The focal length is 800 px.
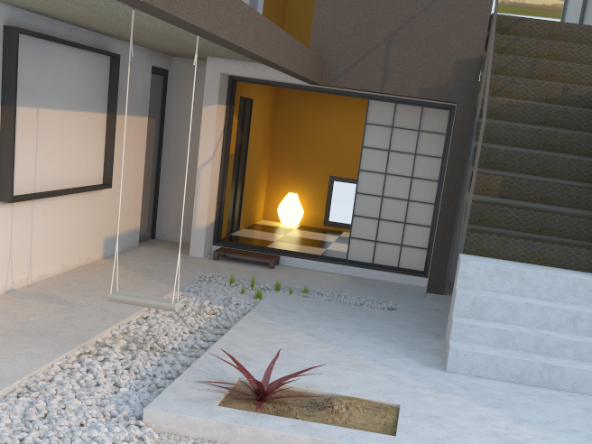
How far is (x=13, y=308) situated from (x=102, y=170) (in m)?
2.32

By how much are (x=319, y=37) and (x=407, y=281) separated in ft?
9.33

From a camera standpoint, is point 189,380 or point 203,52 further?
point 203,52

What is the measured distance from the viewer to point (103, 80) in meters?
7.91

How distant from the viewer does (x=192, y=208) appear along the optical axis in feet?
32.7

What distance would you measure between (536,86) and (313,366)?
411 cm

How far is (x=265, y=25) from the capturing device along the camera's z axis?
18.6 ft

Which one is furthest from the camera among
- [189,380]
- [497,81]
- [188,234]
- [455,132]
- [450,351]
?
[188,234]

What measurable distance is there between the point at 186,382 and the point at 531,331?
2578mm

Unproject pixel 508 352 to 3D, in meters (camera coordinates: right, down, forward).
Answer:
(1.53, 0.93, 5.61)

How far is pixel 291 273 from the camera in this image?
8.87 meters

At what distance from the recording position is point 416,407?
186 inches

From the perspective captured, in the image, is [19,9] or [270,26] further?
[19,9]

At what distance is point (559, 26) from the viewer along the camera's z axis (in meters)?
8.21

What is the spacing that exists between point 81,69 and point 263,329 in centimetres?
302

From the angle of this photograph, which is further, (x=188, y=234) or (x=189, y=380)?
(x=188, y=234)

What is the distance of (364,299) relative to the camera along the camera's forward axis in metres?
7.86

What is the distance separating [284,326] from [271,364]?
5.09 feet

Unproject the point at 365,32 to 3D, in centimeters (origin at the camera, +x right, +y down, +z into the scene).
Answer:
(71, -188, 829)

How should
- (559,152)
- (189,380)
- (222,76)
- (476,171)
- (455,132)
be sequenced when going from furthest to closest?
(222,76) > (455,132) > (559,152) > (476,171) > (189,380)

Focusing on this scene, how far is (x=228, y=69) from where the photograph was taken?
889 centimetres

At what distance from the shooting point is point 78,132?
24.6 feet

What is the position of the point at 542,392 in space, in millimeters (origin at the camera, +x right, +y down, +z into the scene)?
(1712, 1172, 5354)
